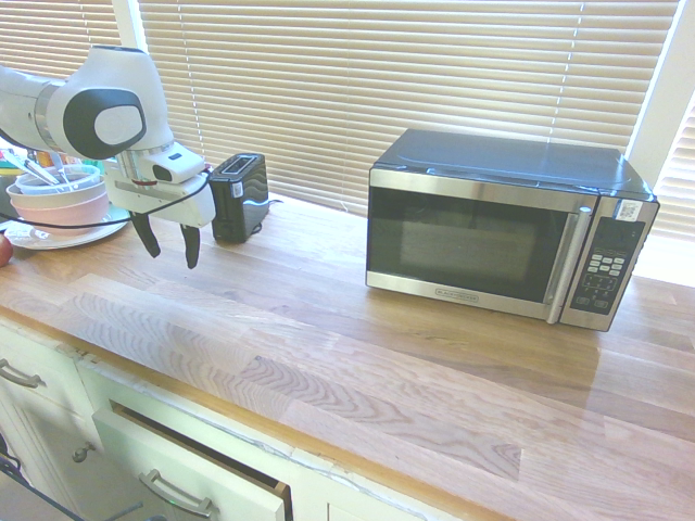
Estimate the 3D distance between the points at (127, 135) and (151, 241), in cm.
25.1
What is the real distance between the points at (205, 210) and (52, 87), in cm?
23.8
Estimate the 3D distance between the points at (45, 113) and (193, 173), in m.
0.188
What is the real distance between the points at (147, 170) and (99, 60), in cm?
15.0
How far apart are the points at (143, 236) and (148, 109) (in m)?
0.243
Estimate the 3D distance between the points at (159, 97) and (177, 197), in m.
0.143
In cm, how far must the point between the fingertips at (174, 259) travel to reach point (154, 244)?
4.5
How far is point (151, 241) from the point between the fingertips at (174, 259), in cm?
5.0
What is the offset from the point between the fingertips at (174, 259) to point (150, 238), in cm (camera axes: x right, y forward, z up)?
-3.8, -1.1, 3.8
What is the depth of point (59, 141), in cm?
52.3
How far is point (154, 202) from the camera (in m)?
0.683
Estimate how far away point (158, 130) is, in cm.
61.9
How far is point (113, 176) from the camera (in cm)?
69.3
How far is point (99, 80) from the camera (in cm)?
52.8
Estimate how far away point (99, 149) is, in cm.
53.1
